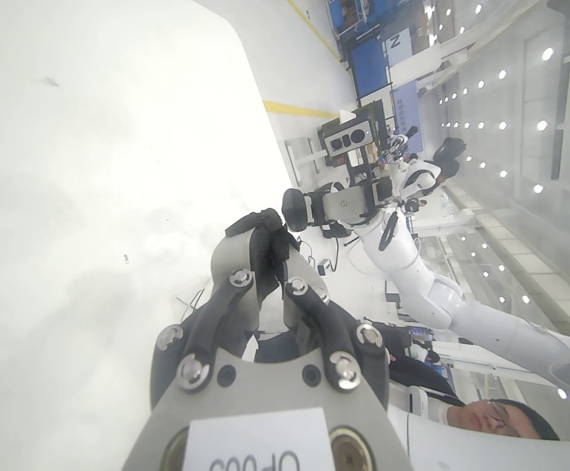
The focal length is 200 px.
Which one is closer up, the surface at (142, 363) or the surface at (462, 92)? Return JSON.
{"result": "surface at (142, 363)"}
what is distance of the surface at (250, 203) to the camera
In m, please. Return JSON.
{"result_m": 0.47}
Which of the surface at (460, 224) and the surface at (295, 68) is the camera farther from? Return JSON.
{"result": "surface at (460, 224)"}
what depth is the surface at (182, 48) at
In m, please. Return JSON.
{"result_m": 0.37}
